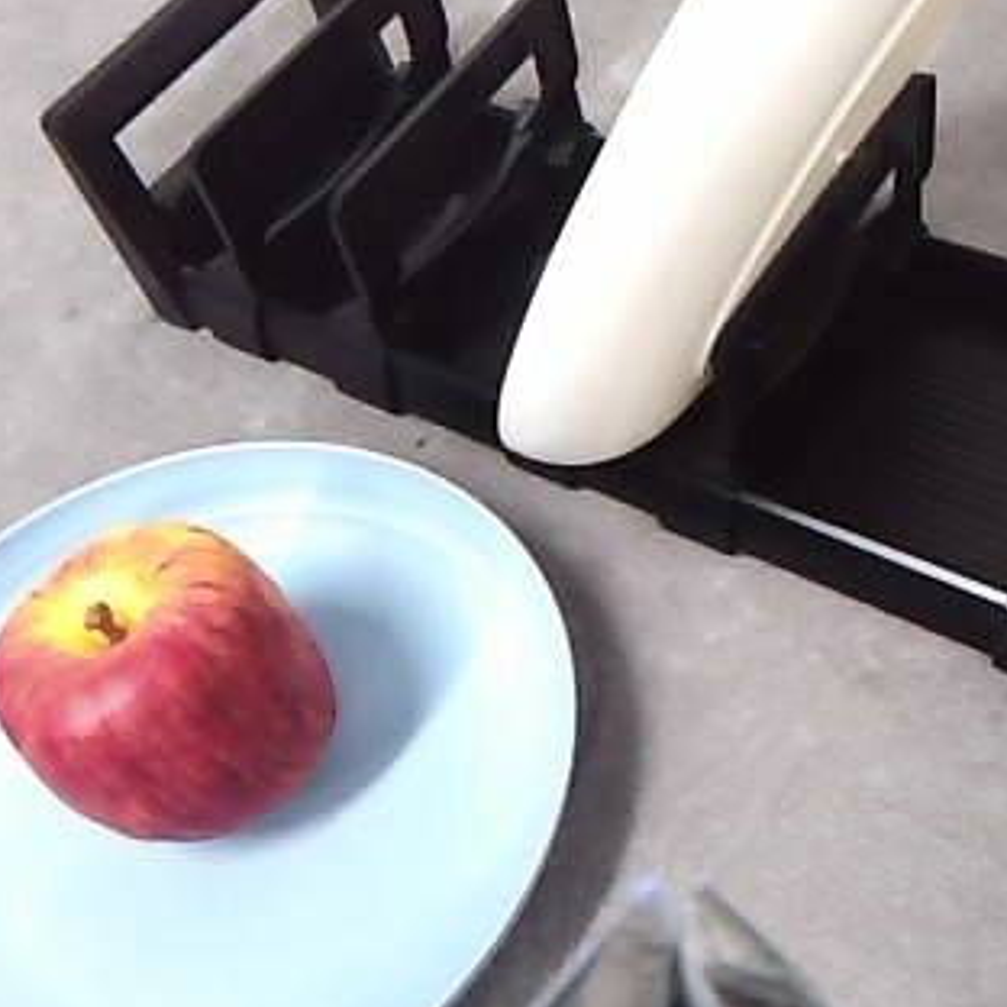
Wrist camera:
[request] In a largest-first ranking, would it be wrong to place the blue plate at (59, 998) behind the apple?
[reply] yes
[request] If told to leave out the narrower object, which of the blue plate at (59, 998) or the apple would you keep?
[reply] the blue plate
[request] Suppose a toy car drives from the apple straight to the photo's left side. Does it have to cross the middle of the photo?
[reply] no
